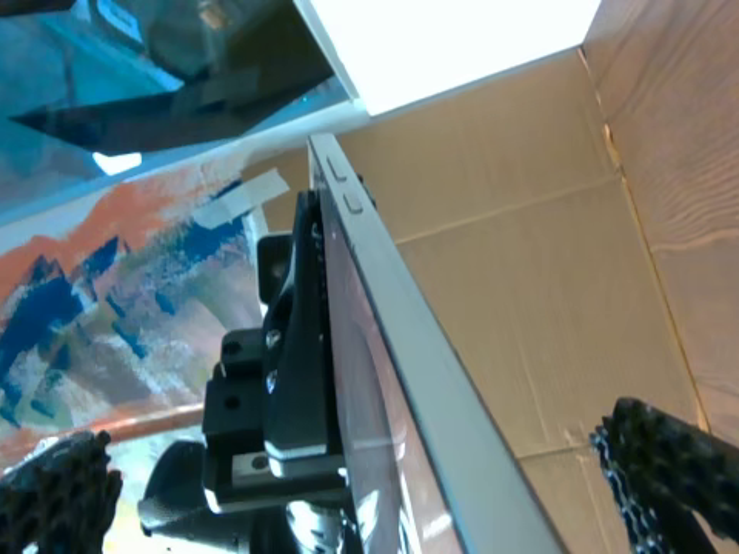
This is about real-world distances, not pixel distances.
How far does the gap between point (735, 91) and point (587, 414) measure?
48.7 centimetres

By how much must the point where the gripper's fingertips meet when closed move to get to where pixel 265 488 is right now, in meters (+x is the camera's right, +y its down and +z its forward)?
(-0.029, 0.036, 0.071)

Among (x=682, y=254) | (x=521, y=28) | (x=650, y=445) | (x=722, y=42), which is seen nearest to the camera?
(x=650, y=445)

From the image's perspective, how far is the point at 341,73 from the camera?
0.759 metres

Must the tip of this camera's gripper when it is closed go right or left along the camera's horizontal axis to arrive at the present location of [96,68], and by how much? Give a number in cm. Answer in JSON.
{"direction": "left", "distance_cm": 34.6}

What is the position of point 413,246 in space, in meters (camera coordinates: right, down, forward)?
(0.071, -0.050, 0.830)

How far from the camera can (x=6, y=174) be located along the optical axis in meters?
0.814

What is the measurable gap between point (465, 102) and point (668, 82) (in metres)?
0.319

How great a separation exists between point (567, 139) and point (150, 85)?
632 millimetres

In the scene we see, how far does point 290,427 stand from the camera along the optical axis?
15.1cm

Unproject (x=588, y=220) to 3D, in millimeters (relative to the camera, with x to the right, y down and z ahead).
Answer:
(336, -87, 788)

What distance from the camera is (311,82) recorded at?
790 mm

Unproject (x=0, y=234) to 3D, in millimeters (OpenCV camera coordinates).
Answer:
(-750, -86, 961)

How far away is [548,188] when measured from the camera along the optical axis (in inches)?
31.54

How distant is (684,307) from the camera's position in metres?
0.705

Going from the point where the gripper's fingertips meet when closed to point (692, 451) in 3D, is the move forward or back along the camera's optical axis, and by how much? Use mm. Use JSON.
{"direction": "back", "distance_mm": 21}

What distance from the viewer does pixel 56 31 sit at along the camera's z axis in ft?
1.760

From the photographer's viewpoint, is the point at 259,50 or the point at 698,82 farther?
the point at 259,50

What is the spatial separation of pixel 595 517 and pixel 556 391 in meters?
0.194

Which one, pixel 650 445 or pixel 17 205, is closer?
pixel 650 445

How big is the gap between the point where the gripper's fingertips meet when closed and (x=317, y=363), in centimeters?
6.1

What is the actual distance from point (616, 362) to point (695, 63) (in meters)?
0.431

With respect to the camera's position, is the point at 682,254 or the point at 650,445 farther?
the point at 682,254

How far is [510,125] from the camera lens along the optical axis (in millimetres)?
815

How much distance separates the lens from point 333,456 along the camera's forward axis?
0.152 m

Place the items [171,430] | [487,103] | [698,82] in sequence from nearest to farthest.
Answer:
[698,82], [487,103], [171,430]

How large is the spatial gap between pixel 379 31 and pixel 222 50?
21.4 centimetres
